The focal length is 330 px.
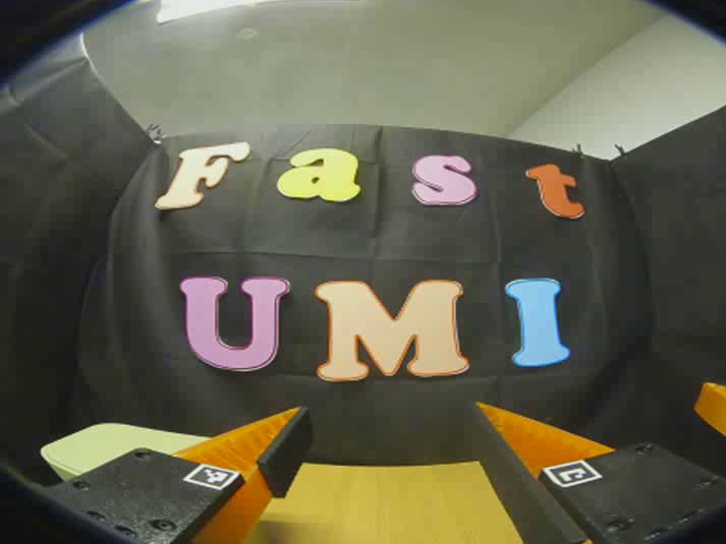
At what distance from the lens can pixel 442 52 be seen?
1.792m

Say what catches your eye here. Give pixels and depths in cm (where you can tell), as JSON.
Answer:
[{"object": "wooden table", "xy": [381, 523], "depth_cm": 44.7}, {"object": "pale green bin", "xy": [96, 443]}]

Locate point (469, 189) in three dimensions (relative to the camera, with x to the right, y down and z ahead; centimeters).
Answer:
(30.9, -27.8, 87.7)

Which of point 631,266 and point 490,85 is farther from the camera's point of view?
point 490,85

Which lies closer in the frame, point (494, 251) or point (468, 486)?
point (468, 486)

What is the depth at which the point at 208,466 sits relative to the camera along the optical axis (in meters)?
0.073

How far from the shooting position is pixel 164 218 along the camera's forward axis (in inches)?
32.63

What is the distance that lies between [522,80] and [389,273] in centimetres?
229.3

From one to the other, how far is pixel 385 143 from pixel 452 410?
91.3 cm

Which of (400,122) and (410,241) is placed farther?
(400,122)

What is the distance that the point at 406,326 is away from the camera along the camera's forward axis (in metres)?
0.715

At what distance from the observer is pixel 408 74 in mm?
2085

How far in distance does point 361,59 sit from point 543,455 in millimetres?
2715

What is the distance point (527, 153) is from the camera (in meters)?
0.942

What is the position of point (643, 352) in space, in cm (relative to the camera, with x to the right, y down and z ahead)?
(69.1, 22.4, 54.8)

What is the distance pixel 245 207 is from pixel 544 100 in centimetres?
250.3

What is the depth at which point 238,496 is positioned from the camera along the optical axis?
0.066 meters

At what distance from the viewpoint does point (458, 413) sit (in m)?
0.670
